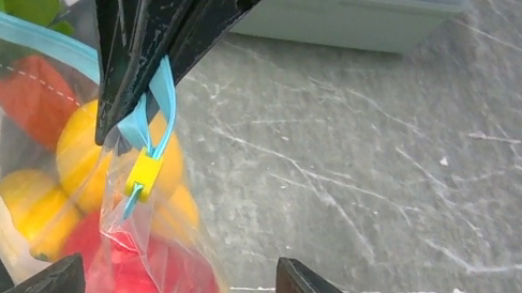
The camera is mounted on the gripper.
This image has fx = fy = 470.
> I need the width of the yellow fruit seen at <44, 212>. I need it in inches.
1.4 in wide.
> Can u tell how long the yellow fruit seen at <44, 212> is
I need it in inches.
I'd guess 2.0 in.
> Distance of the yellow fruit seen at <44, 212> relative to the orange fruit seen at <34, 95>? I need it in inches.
Straight line: 2.6 in.
